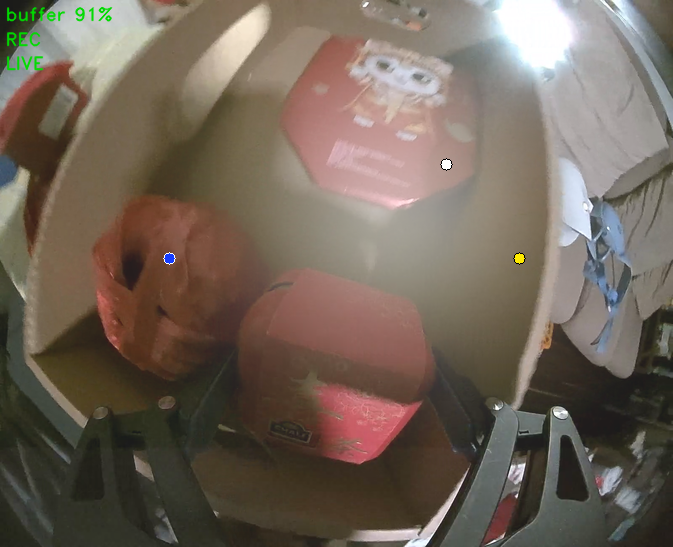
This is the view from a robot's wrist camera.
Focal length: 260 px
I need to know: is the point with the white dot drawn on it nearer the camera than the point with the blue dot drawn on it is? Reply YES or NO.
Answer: NO.
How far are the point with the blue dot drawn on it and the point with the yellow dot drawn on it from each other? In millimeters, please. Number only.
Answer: 157
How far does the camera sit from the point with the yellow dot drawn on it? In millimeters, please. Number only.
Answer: 99
